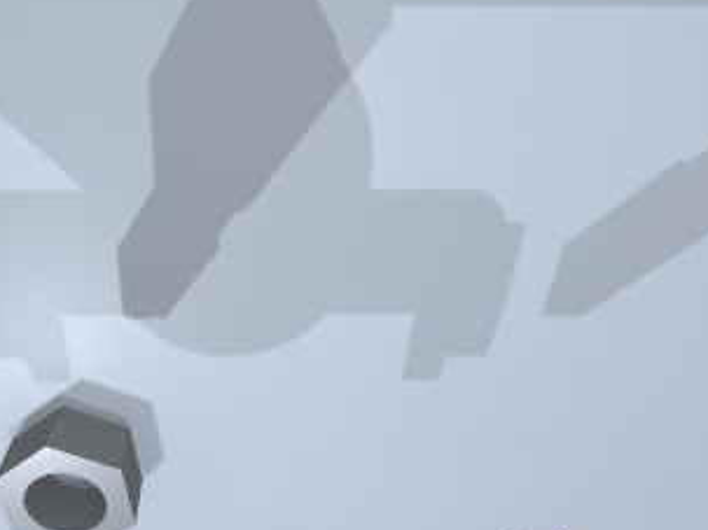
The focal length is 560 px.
Prompt: nearer the camera? the surface at <643, 225> or the surface at <183, 290>
A. the surface at <183, 290>
B. the surface at <643, 225>
Response: A

Prompt: What's the distance to the nut near <64, 503> from the camera position?
A. 79 millimetres
B. 153 millimetres
C. 41 millimetres
D. 296 millimetres
Response: B

Prompt: How far away from the viewer does the surface at <328, 101> sit?
A. 297 millimetres
B. 142 millimetres
Response: B

Prompt: Camera-to-surface at <246, 325> range?
A. 156 millimetres
B. 293 millimetres
Response: A

Prompt: depth of the surface at <452, 517>
A. 441 millimetres
B. 202 millimetres
C. 964 millimetres
Response: B

